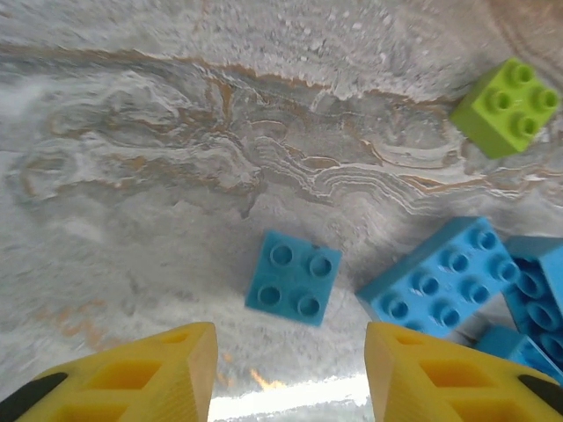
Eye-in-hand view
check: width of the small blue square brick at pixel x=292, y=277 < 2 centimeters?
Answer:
No.
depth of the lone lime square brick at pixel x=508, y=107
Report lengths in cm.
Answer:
The lone lime square brick at pixel x=508, y=107 sits about 14.8 centimeters away.
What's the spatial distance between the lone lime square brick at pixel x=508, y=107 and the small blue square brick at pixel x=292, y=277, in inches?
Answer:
Somewhere around 4.6 inches.
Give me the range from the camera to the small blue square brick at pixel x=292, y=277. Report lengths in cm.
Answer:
13.6 centimeters from the camera.
